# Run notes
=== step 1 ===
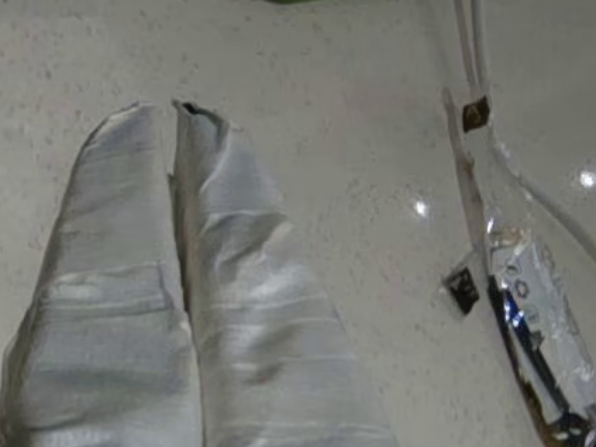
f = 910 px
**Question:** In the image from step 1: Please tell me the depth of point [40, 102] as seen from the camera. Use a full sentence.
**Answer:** The photo places point [40, 102] at a depth of 398 mm.

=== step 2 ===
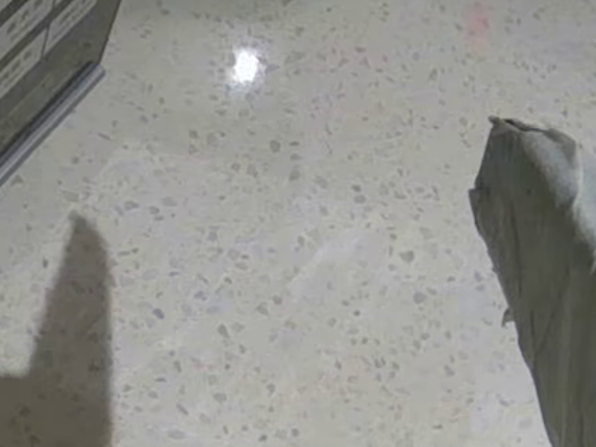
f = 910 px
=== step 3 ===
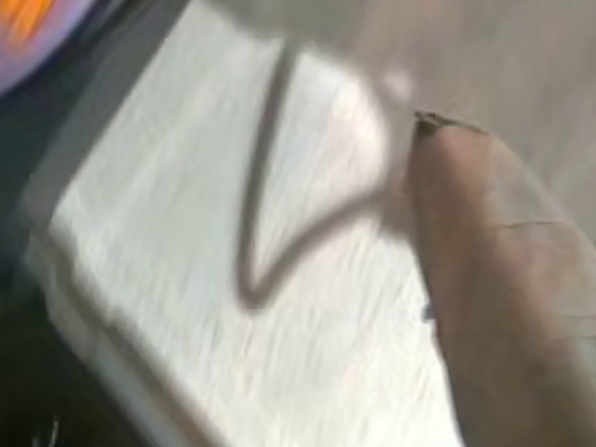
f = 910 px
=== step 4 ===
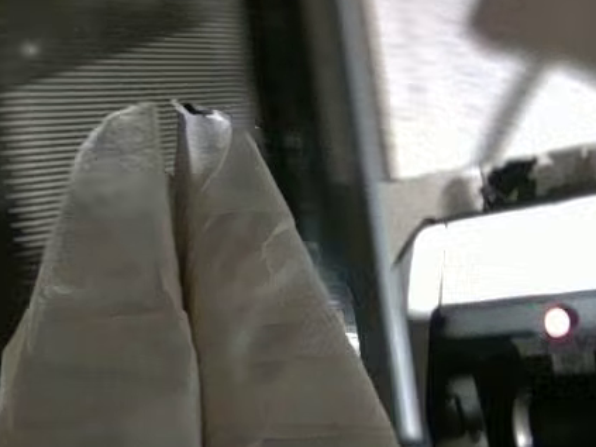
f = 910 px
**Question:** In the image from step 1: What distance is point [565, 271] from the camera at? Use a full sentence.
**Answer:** From where the picture was taken, point [565, 271] is about 590 mm away.

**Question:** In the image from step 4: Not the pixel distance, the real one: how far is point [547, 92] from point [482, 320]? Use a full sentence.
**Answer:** The segment joining point [547, 92] and point [482, 320] has a length of 657 mm.

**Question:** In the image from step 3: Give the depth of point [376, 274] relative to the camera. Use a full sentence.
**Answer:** Point [376, 274] is at a depth of 314 mm.

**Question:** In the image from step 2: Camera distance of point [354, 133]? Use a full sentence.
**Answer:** From the lens, point [354, 133] is about 355 mm away.

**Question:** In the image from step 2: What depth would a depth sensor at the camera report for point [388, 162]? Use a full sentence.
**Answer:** Looking through the camera, point [388, 162] is about 356 mm away.

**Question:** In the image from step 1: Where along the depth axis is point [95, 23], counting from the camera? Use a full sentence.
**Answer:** The z-distance from the camera to point [95, 23] is 432 mm.

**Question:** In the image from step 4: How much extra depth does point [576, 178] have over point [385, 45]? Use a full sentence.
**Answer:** Point [576, 178] is farther from the camera than point [385, 45] by 567 mm.

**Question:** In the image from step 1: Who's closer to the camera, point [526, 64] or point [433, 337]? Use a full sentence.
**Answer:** Out of point [526, 64] and point [433, 337], closest to the camera is point [433, 337].

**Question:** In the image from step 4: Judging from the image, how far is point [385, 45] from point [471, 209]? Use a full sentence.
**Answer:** Taking depth into account, point [385, 45] and point [471, 209] are 627 mm apart.

